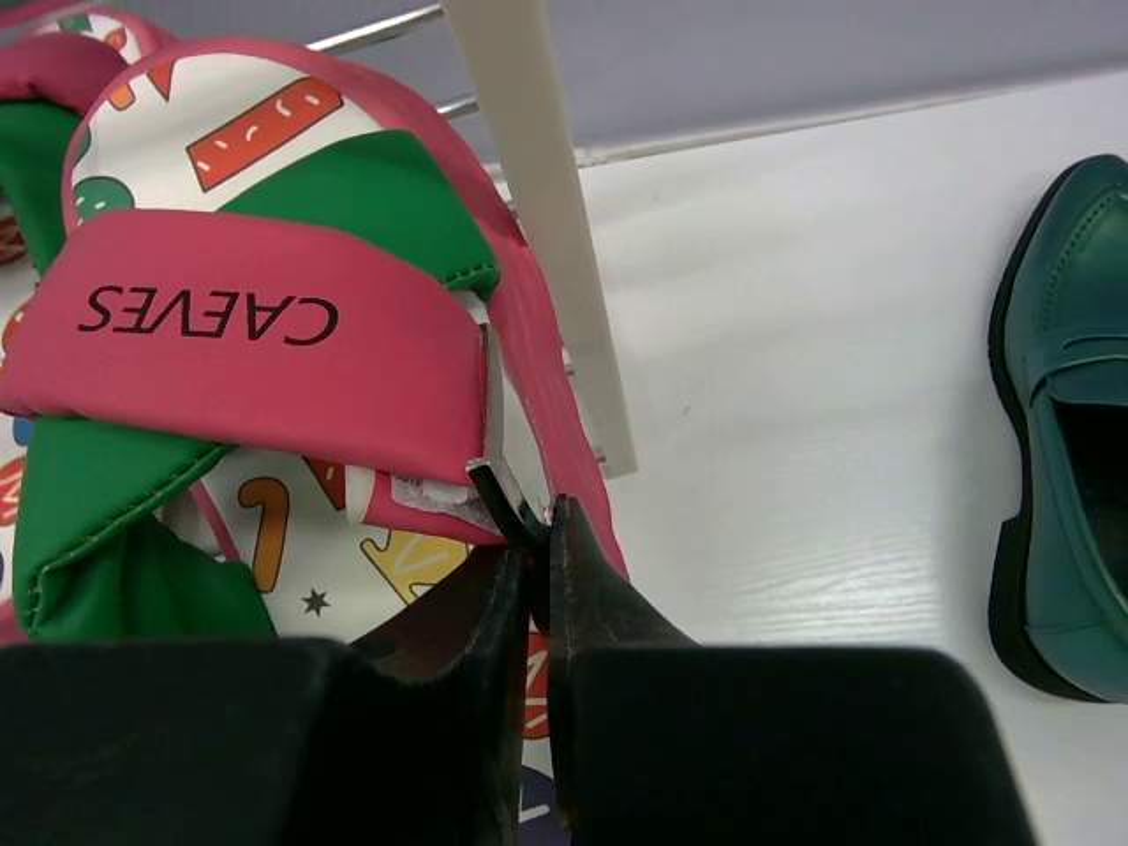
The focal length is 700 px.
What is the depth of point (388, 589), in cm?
15.6
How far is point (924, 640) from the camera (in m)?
0.372
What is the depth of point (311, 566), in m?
0.157
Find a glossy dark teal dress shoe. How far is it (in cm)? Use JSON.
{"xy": [1060, 318], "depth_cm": 35.4}
